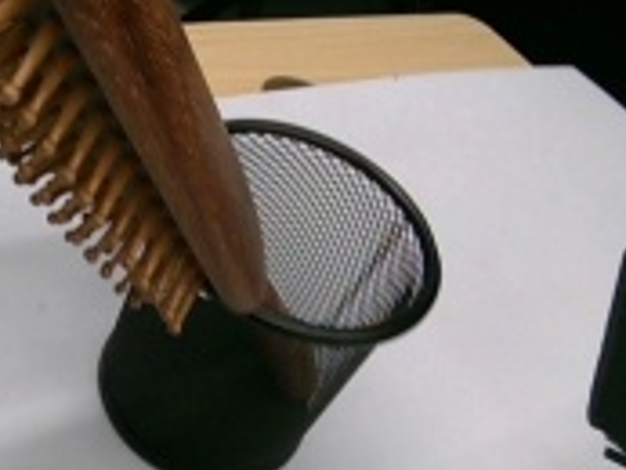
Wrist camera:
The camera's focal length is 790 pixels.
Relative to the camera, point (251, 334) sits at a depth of 0.218 meters.
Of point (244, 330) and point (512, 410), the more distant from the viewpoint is point (512, 410).
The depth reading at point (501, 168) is 0.505 meters.
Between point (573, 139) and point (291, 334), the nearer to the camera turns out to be point (291, 334).
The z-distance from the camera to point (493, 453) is 0.342 meters.
